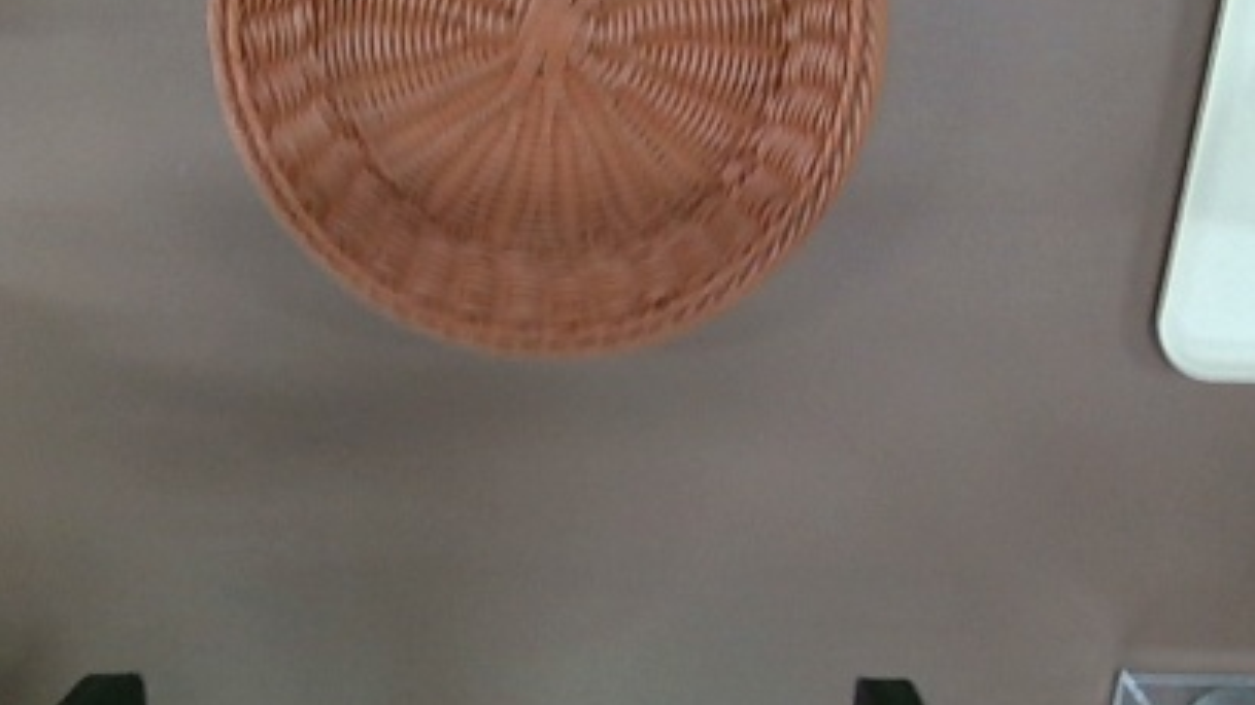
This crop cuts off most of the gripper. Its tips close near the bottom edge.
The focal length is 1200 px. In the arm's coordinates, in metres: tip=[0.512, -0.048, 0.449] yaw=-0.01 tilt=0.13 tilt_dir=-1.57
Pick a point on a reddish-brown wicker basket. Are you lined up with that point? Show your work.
Reddish-brown wicker basket: at (551, 7)
Where the gripper would land: (565, 161)
Error right in the picture ≈ -0.005 m
Error up in the picture ≈ 0.072 m
Picture right, in the arm's axes = (cos(yaw), sin(yaw)) = (cos(-0.01), sin(-0.01)) = (1.000, -0.010)
Picture up, in the arm's axes = (-sin(yaw), cos(yaw)) = (0.010, 1.000)
Move = error right × picture right + error up × picture up = -0.005 × (1.000, -0.010) + 0.072 × (0.010, 1.000) = (-0.004, 0.072) m
Target = tip + move = (0.512, -0.048) + (-0.004, 0.072) = (0.508, 0.024) m
Distance to move = √((-0.004)² + 0.072²) = 0.072 m
Lined up (within 0.02 m)? 0.072 ≥ 0.02, so no
